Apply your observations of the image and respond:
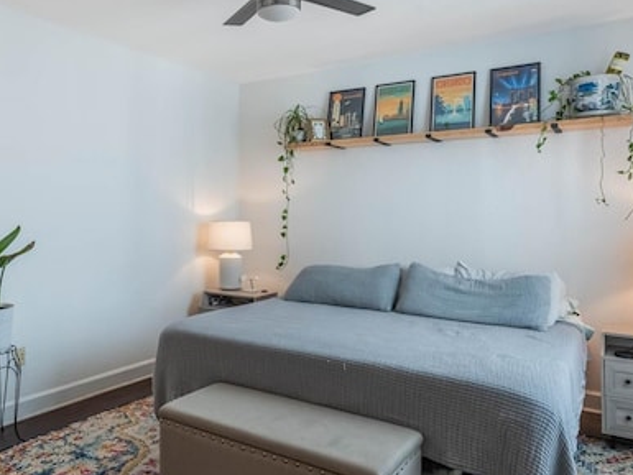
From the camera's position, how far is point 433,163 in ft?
14.2

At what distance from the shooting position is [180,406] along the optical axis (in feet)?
7.89

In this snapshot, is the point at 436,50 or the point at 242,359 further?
the point at 436,50

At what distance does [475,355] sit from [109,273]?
8.38ft

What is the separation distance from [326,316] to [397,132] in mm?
1691

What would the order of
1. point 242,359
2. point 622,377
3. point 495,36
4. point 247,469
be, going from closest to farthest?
1. point 247,469
2. point 242,359
3. point 622,377
4. point 495,36

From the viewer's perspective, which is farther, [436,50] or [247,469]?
[436,50]

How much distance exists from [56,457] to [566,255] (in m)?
3.39

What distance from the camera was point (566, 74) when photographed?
154 inches

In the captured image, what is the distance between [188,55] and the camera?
13.7 ft

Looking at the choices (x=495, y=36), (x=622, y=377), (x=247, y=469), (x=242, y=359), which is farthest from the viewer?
(x=495, y=36)

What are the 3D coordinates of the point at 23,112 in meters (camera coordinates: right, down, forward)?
(-1.84, -0.79, 3.20)

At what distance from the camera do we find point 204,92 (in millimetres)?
4733

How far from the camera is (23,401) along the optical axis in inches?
130

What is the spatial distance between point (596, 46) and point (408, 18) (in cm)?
124

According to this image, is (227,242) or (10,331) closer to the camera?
(10,331)

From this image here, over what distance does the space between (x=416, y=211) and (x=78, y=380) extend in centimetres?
279

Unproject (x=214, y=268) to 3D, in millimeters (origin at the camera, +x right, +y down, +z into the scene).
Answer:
(-945, 285, 4986)

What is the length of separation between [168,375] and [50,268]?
1.17 metres

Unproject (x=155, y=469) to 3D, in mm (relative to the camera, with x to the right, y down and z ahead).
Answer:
(-824, 1177, 2763)

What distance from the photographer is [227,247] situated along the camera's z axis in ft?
14.9

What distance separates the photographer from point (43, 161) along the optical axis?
3342 mm

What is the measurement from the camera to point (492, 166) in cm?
414
